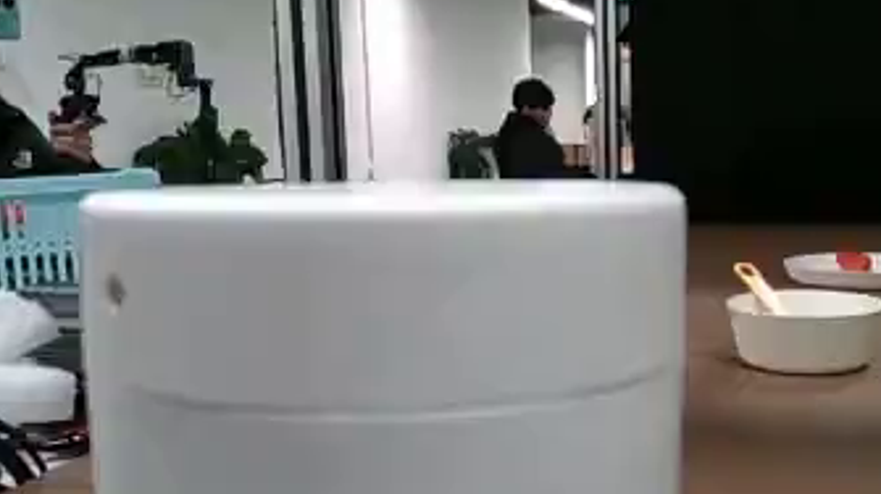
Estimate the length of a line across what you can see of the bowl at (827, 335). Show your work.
Real span ≈ 10.2 cm
Opposite edges: (735, 332), (877, 332)
Span in pixels = 877 − 735 = 142 px
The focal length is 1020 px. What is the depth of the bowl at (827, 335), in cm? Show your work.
Depth = focal length × real span / span in pixels = 1020 × 10.2 / 142 = 73.3 cm
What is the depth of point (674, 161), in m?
1.921
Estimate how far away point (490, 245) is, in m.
0.078
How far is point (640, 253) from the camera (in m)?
0.087
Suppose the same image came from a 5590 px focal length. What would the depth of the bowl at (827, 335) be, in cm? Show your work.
Depth = focal length × real span / span in pixels = 5590 × 10.2 / 142 = 401.5 cm
